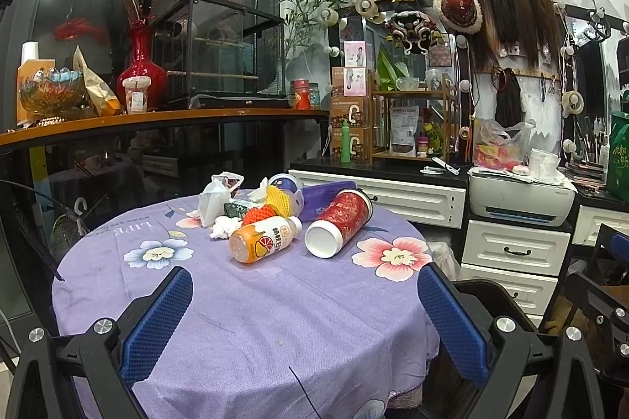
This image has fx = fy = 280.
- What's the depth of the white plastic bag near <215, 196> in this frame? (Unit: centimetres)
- 60 cm.
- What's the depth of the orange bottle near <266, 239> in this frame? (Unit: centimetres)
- 45 cm.
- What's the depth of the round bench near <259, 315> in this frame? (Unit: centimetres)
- 32 cm.
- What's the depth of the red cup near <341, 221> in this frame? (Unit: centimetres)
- 47 cm.
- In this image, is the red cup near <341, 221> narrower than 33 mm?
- No.
